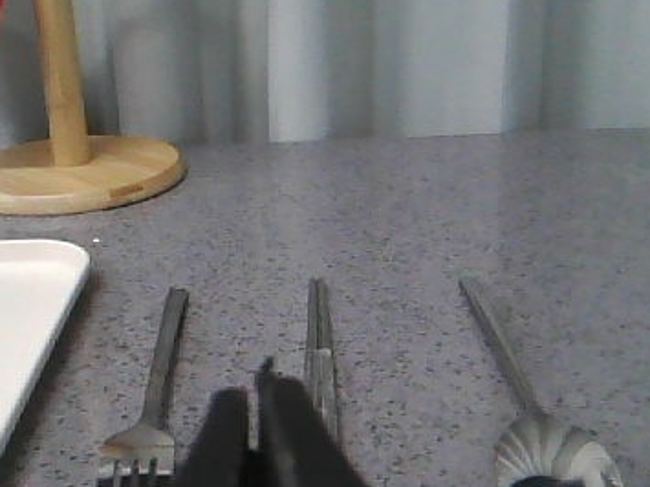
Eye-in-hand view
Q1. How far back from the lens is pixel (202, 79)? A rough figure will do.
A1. 67 cm

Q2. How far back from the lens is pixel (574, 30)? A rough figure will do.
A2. 67 cm

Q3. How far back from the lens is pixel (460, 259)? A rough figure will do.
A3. 46 cm

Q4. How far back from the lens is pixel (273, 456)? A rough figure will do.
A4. 9 cm

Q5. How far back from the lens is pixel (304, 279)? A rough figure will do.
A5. 44 cm

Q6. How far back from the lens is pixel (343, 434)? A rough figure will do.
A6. 32 cm

